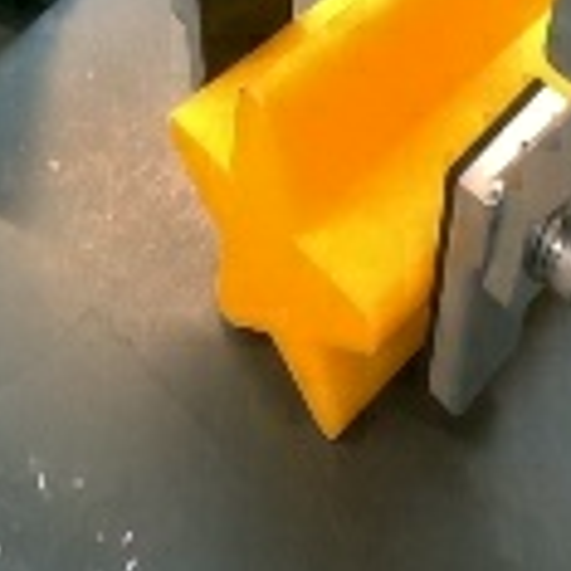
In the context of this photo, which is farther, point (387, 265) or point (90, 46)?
point (90, 46)

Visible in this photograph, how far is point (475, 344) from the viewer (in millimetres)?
131

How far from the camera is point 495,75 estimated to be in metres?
0.153

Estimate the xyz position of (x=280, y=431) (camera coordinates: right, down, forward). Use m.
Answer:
(-0.001, 0.021, 0.145)

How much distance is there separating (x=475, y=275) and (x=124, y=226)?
0.284ft

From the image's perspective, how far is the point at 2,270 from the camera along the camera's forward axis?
0.560 feet

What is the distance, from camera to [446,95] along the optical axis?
14.9 cm

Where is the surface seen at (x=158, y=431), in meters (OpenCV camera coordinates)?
(-0.024, 0.021, 0.147)

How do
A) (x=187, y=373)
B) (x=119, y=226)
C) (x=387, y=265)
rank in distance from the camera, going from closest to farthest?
(x=387, y=265), (x=187, y=373), (x=119, y=226)

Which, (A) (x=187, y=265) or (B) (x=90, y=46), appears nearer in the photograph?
(A) (x=187, y=265)

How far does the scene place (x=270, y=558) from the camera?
0.433 ft

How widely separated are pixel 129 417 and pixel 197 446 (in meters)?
0.015

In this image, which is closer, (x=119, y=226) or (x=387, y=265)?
(x=387, y=265)

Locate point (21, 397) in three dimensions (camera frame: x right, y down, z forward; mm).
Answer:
(-53, 17, 153)

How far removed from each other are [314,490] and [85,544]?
0.042 m

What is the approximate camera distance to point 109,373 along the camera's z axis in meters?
0.155

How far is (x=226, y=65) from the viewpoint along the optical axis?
0.530 feet

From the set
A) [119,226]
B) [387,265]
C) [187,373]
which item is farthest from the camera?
[119,226]

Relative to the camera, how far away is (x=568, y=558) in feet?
0.420

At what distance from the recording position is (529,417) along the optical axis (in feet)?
0.469

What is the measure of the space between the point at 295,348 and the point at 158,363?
0.029 m

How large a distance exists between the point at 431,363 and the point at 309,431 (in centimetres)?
2.5

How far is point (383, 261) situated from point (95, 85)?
0.104 meters
